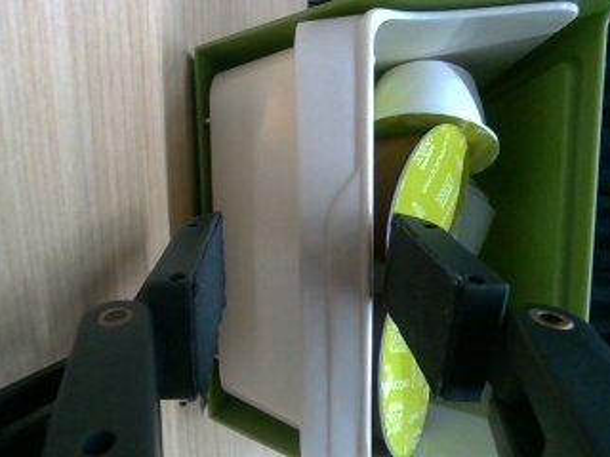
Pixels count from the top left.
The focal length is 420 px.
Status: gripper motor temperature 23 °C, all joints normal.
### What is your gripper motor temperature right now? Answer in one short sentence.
My gripper motor temperature is 23 °C.

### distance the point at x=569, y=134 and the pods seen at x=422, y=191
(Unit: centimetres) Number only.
5.1

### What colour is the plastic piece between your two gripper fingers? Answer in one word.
White

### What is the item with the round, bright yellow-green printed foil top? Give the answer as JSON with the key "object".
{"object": "coffee pod"}

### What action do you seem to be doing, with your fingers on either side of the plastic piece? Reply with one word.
Grasping

